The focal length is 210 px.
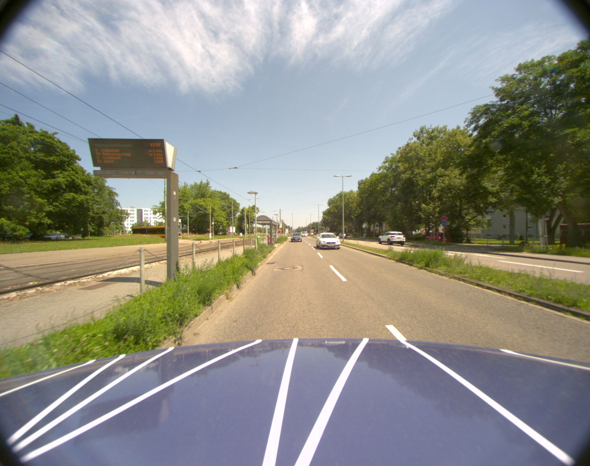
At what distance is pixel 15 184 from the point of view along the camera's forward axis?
824 inches

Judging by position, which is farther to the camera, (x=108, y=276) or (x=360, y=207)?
(x=360, y=207)

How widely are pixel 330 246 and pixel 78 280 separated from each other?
15776 millimetres

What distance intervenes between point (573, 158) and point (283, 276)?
2307 cm

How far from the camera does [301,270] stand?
8986 mm

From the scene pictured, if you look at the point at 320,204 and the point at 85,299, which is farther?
the point at 320,204

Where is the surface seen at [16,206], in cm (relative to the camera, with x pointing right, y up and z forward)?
(-3021, 315, 2242)

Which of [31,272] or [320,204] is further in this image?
[320,204]

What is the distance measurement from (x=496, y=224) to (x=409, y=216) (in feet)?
104

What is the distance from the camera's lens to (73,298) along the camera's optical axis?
14.4 feet

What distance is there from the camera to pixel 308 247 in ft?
70.1

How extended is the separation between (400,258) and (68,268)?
15014 mm

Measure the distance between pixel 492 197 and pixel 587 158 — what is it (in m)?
8.58

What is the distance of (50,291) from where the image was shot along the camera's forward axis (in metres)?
5.93

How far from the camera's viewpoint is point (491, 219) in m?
46.6

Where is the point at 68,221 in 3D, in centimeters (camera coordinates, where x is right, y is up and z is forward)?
(-4083, 240, 3713)

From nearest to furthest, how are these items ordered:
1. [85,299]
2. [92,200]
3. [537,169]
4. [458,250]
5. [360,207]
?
[85,299], [537,169], [458,250], [92,200], [360,207]

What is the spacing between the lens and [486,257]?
1305 cm

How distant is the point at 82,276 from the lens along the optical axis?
7596 millimetres

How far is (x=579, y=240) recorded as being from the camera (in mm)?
16722

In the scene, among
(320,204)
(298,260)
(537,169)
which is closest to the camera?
(298,260)

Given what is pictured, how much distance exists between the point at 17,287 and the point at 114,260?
5743 mm

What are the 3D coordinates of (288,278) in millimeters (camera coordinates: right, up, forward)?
(-305, -1595, 7687)
